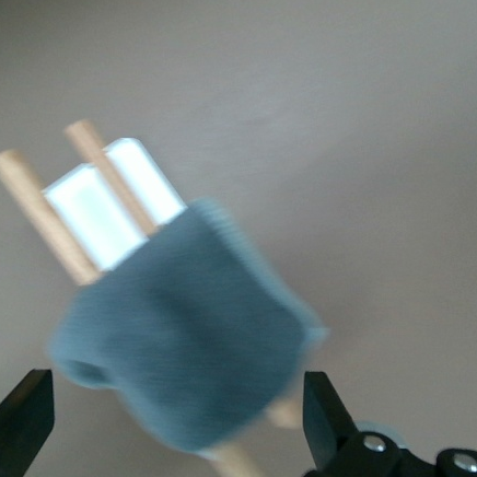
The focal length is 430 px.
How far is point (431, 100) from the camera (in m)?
0.380
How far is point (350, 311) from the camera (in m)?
0.373
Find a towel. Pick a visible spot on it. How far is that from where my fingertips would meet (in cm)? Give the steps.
Where the fingertips would meet: at (181, 379), depth ~ 16.4 cm
Towel: at (194, 329), depth ~ 18.0 cm
Ahead = object depth - fingertip depth = 18.0 - 16.4 = 1.6 cm
Right of the fingertips ~ 0.4 cm
Down from the fingertips ~ -1.5 cm
Straight-line distance = sqrt(ahead**2 + right**2 + down**2) = sqrt(1.6**2 + 0.4**2 + (-1.5)**2) = 2.2 cm
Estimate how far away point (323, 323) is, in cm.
37.2
